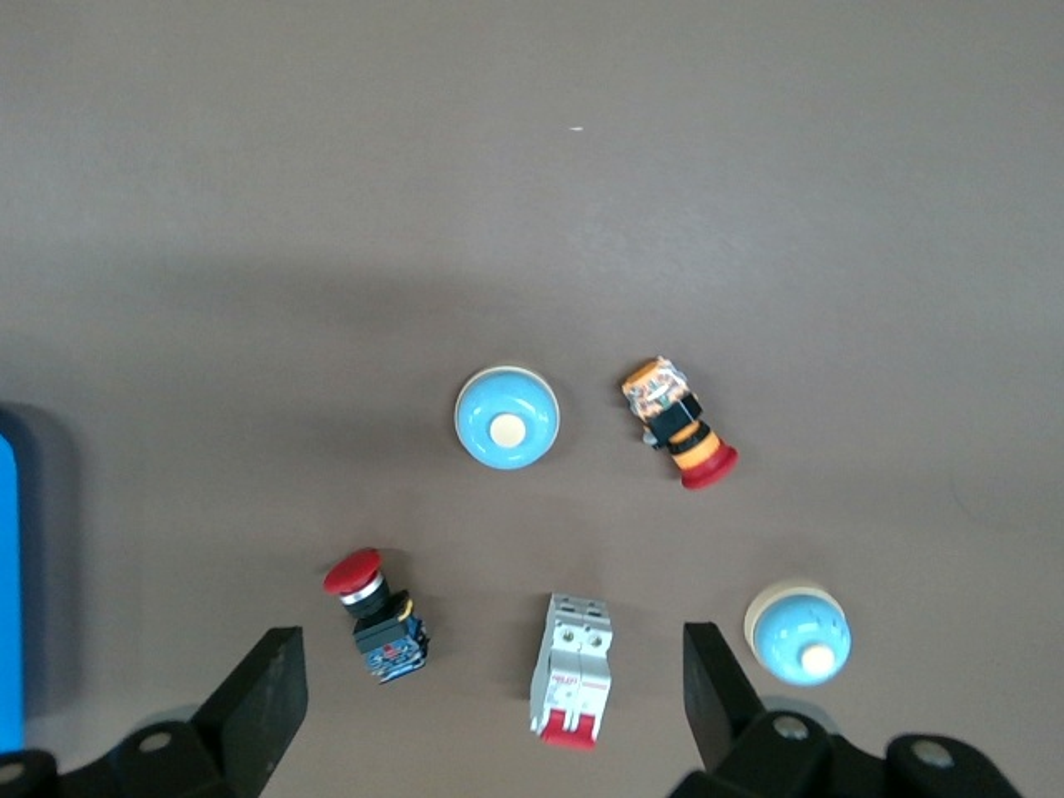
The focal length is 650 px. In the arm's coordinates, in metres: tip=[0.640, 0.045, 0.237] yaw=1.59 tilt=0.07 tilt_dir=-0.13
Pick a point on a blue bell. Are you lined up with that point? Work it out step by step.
Blue bell: at (507, 414)
Spot straight below the gripper: (516, 442)
Offset right in the picture ≈ -0.005 m
Offset up in the picture ≈ 0.015 m
Picture right, in the arm's axes = (cos(yaw), sin(yaw)) = (cos(1.59), sin(1.59)) = (-0.019, 1.000)
Picture up, in the arm's axes = (-sin(yaw), cos(yaw)) = (-1.000, -0.019)
Move = offset right × picture right + offset up × picture up = -0.005 × (-0.019, 1.000) + 0.015 × (-1.000, -0.019) = (-0.015, -0.005) m
Goal = tip + move = (0.640, 0.045) + (-0.015, -0.005) = (0.625, 0.040) m
Distance to move = √((-0.015)² + (-0.005)²) = 0.016 m
Lined up (within 0.02 m)? 0.016 < 0.02, so yes
